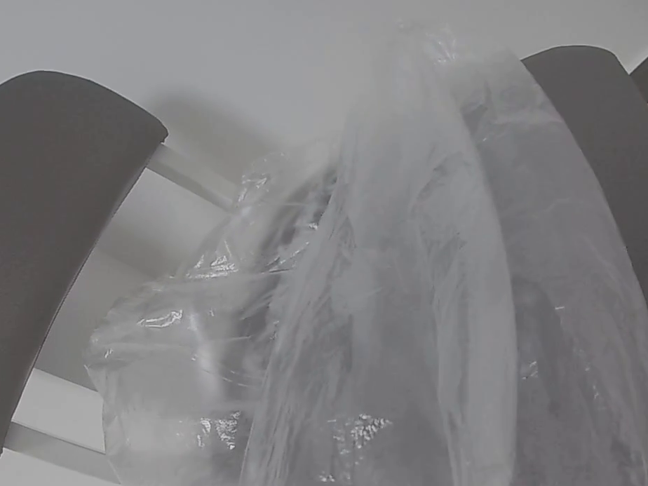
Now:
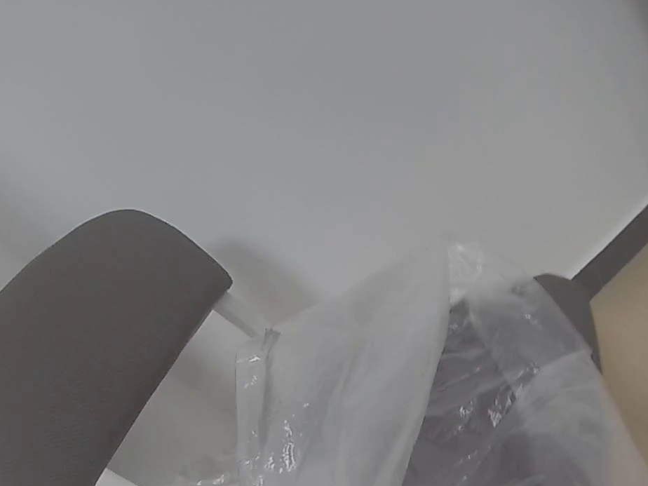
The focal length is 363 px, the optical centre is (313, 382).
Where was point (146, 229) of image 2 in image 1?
[55, 86]
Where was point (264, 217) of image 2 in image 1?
[205, 61]
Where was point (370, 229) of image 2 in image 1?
[336, 61]
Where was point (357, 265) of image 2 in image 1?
[325, 106]
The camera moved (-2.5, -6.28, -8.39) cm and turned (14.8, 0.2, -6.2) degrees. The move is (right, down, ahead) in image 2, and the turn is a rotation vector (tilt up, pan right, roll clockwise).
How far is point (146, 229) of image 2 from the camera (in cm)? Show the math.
Same point in image 1: (55, 86)
Lens distortion: too large to triangulate
Estimated depth ≈ 42.1 cm
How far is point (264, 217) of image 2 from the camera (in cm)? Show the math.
Same point in image 1: (205, 61)
Lens distortion: too large to triangulate
Estimated depth ≈ 55.5 cm
